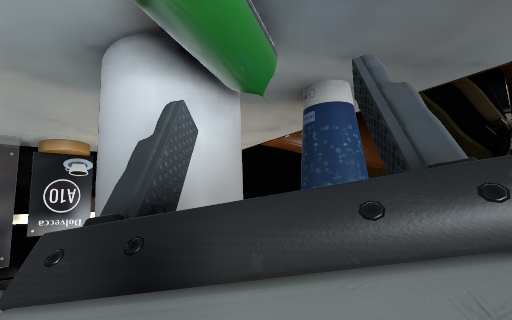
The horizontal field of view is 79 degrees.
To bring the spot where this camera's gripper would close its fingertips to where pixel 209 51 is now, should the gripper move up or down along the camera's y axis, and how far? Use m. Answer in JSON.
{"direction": "up", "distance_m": 0.037}

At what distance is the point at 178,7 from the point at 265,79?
0.360 feet

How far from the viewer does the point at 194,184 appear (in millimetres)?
238

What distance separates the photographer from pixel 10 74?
0.318 meters

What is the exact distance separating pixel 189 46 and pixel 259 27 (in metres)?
0.051

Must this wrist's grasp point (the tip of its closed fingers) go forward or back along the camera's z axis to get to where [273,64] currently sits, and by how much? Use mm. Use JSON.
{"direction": "forward", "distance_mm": 96}

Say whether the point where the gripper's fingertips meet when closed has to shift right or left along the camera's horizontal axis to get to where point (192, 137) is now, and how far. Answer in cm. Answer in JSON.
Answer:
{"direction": "left", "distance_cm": 3.7}

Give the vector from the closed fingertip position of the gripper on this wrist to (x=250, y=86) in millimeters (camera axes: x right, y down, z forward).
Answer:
(-10, -29, 100)

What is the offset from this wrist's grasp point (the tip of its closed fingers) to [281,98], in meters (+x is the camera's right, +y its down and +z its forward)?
(0.028, -0.053, 0.267)

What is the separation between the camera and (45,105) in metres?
0.407

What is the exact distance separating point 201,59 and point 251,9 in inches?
1.76

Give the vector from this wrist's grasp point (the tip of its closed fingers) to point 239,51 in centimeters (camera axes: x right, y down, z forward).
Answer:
(-1.7, -4.1, 5.3)

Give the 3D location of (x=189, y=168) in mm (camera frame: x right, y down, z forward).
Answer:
(-51, 7, 239)

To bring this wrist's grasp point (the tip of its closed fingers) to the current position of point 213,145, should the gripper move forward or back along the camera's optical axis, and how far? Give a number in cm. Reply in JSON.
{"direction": "forward", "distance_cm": 10.4}

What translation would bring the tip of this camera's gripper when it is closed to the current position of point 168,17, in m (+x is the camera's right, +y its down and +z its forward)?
(-0.050, -0.042, 0.008)

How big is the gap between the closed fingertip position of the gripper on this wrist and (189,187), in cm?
11.5

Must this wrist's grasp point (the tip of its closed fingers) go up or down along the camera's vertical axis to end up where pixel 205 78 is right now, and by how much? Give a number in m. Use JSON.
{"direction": "up", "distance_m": 0.038}

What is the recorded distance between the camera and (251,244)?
60mm

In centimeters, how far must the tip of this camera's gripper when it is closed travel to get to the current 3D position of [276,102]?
28.7

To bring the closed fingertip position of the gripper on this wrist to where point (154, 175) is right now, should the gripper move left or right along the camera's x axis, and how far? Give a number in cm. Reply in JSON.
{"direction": "left", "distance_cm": 4.2}
